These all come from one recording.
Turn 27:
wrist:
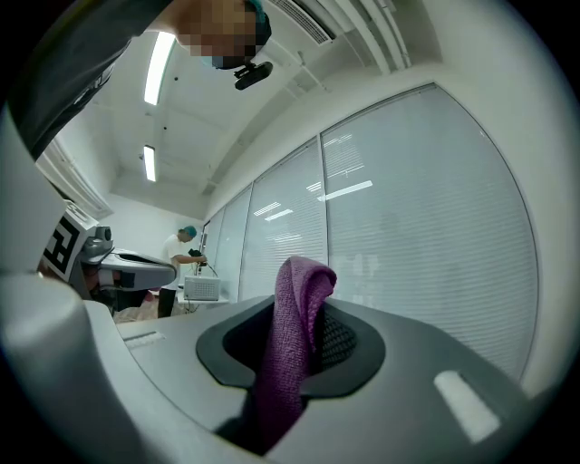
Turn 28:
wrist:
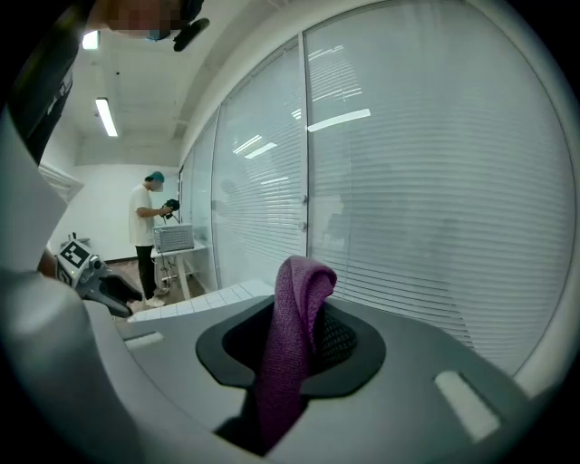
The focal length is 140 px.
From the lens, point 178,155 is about 2.98 metres away.
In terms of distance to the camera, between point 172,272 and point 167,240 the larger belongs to point 172,272.
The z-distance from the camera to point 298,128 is 0.53 metres.
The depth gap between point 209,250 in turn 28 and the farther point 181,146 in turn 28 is 1.44 metres.
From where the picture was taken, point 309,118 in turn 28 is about 0.49 metres away.
